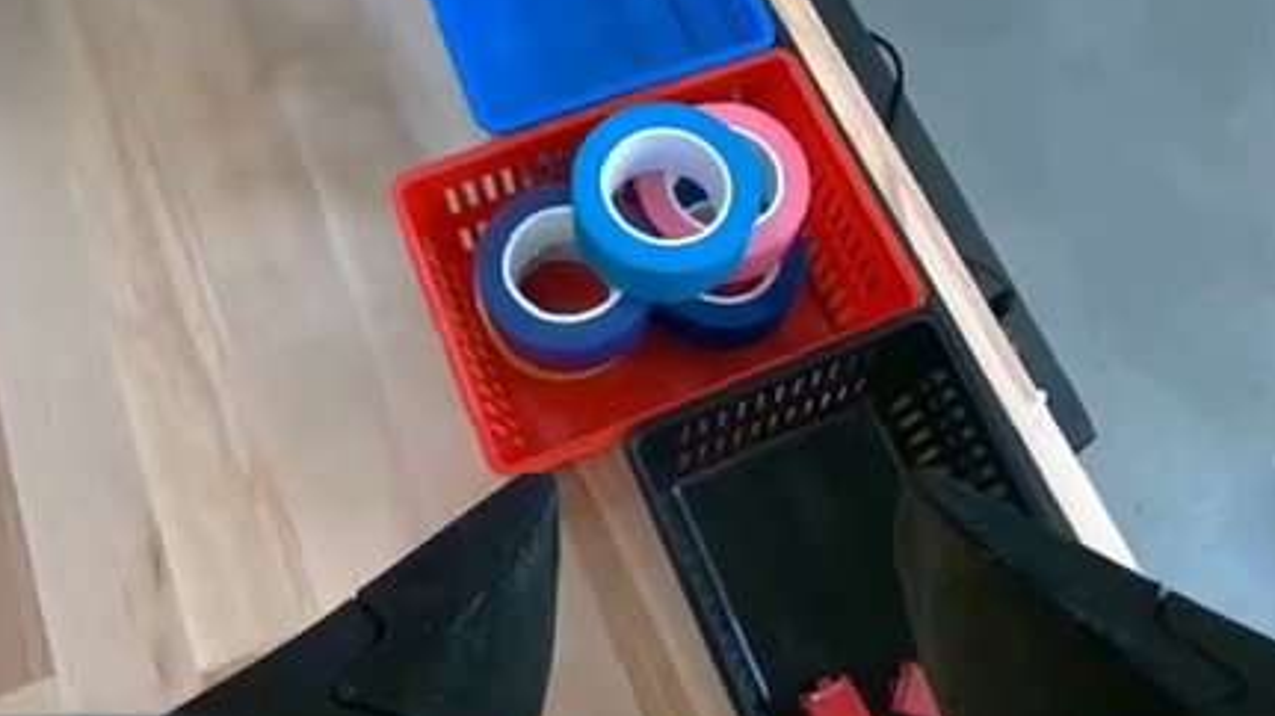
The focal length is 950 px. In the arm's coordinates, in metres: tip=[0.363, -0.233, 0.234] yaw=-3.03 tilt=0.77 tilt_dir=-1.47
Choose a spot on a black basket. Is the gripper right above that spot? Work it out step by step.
Black basket: at (767, 465)
Going straight down, the gripper lands at: (675, 671)
Gap right in the image ~ 0.034 m
Gap up in the image ~ 0.071 m
Image right, in the arm's axes = (cos(yaw), sin(yaw)) = (cos(-3.03), sin(-3.03)) = (-0.994, -0.111)
Image up, in the arm's axes = (-sin(yaw), cos(yaw)) = (0.111, -0.994)
Move = gap right * image right + gap up * image up = 0.034 * (-0.994, -0.111) + 0.071 * (0.111, -0.994) = (-0.026, -0.074) m
Goal = tip + move = (0.363, -0.233) + (-0.026, -0.074) = (0.337, -0.307) m
Length of the move = sqrt((-0.026)**2 + (-0.074)**2) = 0.078 m
Lined up (within 0.02 m)? 0.078 >= 0.02, so no
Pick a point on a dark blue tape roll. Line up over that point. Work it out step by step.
Dark blue tape roll: at (723, 323)
Going straight down, the gripper lands at: (675, 671)
Gap right in the image ~ 0.017 m
Gap up in the image ~ 0.118 m
Image right, in the arm's axes = (cos(yaw), sin(yaw)) = (cos(-3.03), sin(-3.03)) = (-0.994, -0.111)
Image up, in the arm's axes = (-sin(yaw), cos(yaw)) = (0.111, -0.994)
Move = gap right * image right + gap up * image up = 0.017 * (-0.994, -0.111) + 0.118 * (0.111, -0.994) = (-0.004, -0.119) m
Goal = tip + move = (0.363, -0.233) + (-0.004, -0.119) = (0.359, -0.352) m
Length of the move = sqrt((-0.004)**2 + (-0.119)**2) = 0.119 m
Lined up to begin with (within 0.02 m)? 0.119 >= 0.02, so no
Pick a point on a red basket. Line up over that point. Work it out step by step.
Red basket: at (880, 285)
Going straight down, the gripper lands at: (675, 671)
Gap right in the image ~ 0.071 m
Gap up in the image ~ 0.125 m
Image right, in the arm's axes = (cos(yaw), sin(yaw)) = (cos(-3.03), sin(-3.03)) = (-0.994, -0.111)
Image up, in the arm's axes = (-sin(yaw), cos(yaw)) = (0.111, -0.994)
Move = gap right * image right + gap up * image up = 0.071 * (-0.994, -0.111) + 0.125 * (0.111, -0.994) = (-0.057, -0.132) m
Goal = tip + move = (0.363, -0.233) + (-0.057, -0.132) = (0.306, -0.365) m
Length of the move = sqrt((-0.057)**2 + (-0.132)**2) = 0.144 m
Lined up to begin with (within 0.02 m)? 0.144 >= 0.02, so no
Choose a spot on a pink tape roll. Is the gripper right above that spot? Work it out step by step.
Pink tape roll: at (782, 155)
Going straight down, the gripper lands at: (675, 671)
Gap right in the image ~ 0.038 m
Gap up in the image ~ 0.169 m
Image right, in the arm's axes = (cos(yaw), sin(yaw)) = (cos(-3.03), sin(-3.03)) = (-0.994, -0.111)
Image up, in the arm's axes = (-sin(yaw), cos(yaw)) = (0.111, -0.994)
Move = gap right * image right + gap up * image up = 0.038 * (-0.994, -0.111) + 0.169 * (0.111, -0.994) = (-0.019, -0.172) m
Goal = tip + move = (0.363, -0.233) + (-0.019, -0.172) = (0.344, -0.405) m
Length of the move = sqrt((-0.019)**2 + (-0.172)**2) = 0.173 m
Lined up (within 0.02 m)? 0.173 >= 0.02, so no
